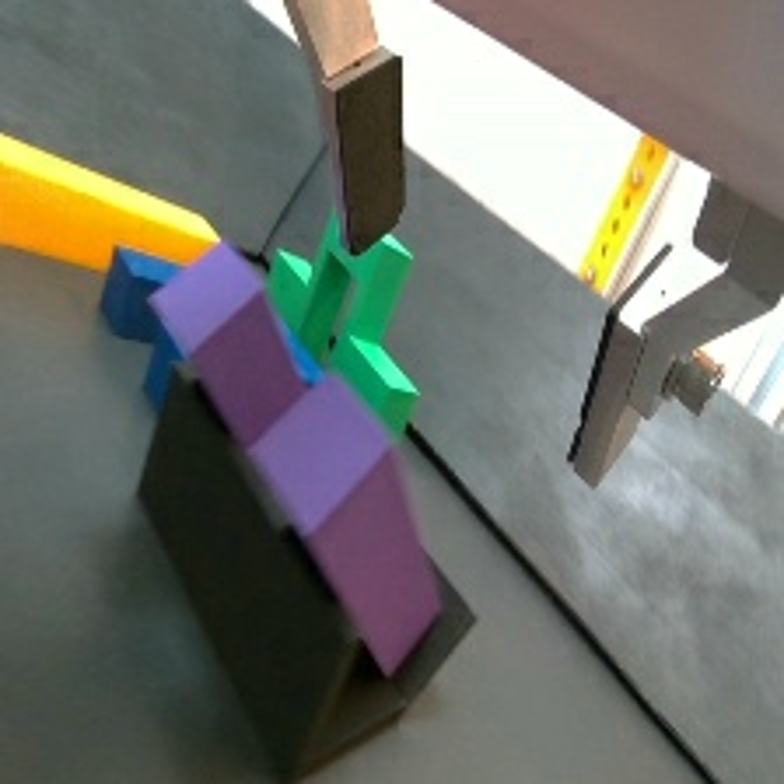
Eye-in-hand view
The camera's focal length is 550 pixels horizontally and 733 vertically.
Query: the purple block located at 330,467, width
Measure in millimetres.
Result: 31 millimetres.
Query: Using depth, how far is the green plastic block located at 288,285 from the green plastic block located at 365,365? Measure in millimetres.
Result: 105 millimetres.
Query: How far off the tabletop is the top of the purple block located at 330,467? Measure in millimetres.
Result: 92 millimetres.
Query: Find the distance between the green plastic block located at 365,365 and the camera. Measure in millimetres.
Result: 370 millimetres.
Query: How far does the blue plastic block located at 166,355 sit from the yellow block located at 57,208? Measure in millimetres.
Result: 123 millimetres.
